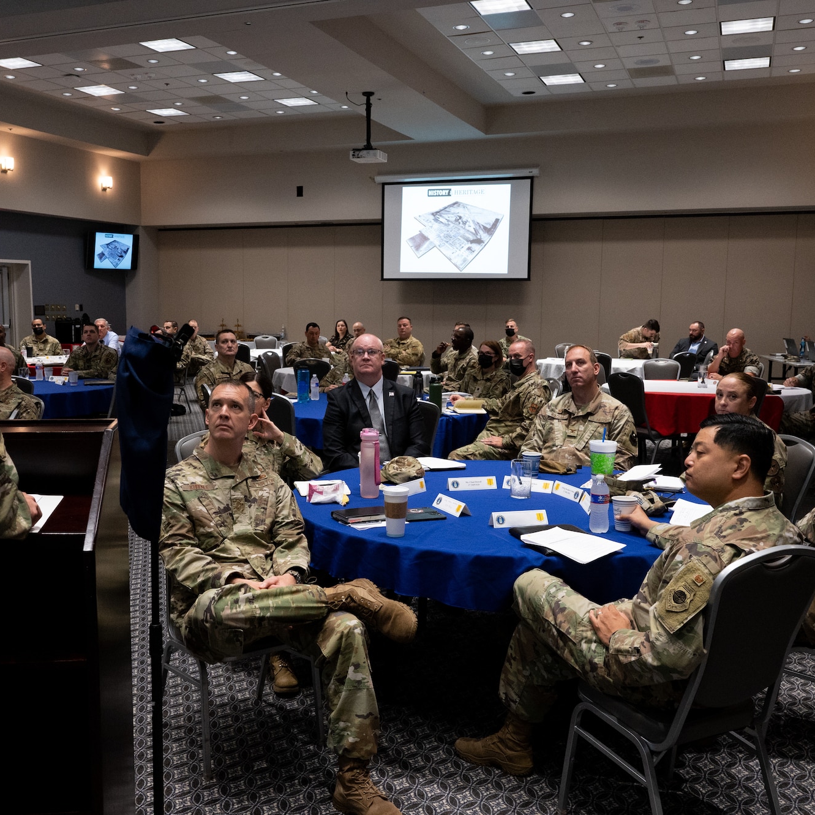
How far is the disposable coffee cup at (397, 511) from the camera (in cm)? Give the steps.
Edges: (395, 485), (395, 537)
Actual size ≈ 18.2 cm
Apparent size = 537 − 485 = 52 px
Focal length ≈ 800 px
Depth = focal length × actual size ÷ apparent size = 800 × 18.2 ÷ 52 = 280.0 cm
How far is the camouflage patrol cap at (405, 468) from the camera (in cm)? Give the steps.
Edges: (381, 476), (420, 464)
Actual size ≈ 18.5 cm
Apparent size = √((420 − 381)² + (476 − 464)²) = 41 px
Depth = focal length × actual size ÷ apparent size = 800 × 18.5 ÷ 41 = 361.0 cm
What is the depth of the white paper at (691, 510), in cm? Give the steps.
Edges: (672, 507), (712, 507)
Actual size ≈ 15.5 cm
Apparent size = 712 − 672 = 40 px
Depth = focal length × actual size ÷ apparent size = 800 × 15.5 ÷ 40 = 310.0 cm
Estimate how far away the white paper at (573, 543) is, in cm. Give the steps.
Edges: (521, 536), (625, 545)
Actual size ≈ 35.6 cm
Apparent size = √((625 − 521)² + (545 − 536)²) = 104 px
Depth = focal length × actual size ÷ apparent size = 800 × 35.6 ÷ 104 = 273.8 cm
